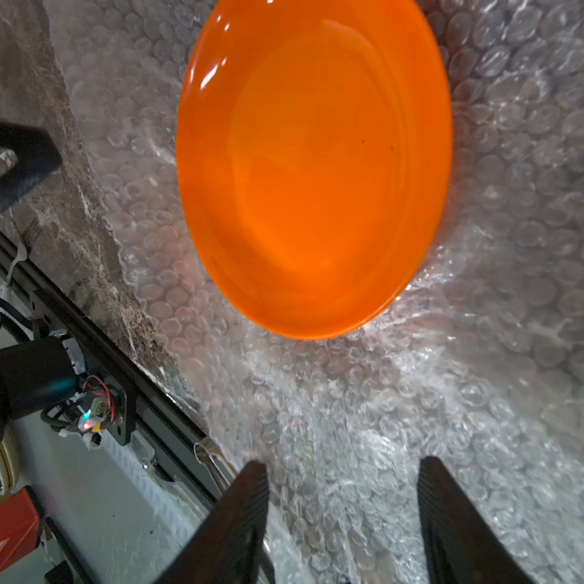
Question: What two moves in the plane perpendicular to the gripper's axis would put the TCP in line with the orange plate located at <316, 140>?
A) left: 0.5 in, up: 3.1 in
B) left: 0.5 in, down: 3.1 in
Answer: A

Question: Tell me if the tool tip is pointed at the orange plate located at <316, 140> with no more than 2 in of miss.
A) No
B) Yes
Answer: A

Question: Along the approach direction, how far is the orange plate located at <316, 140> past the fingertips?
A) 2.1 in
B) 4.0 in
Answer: B

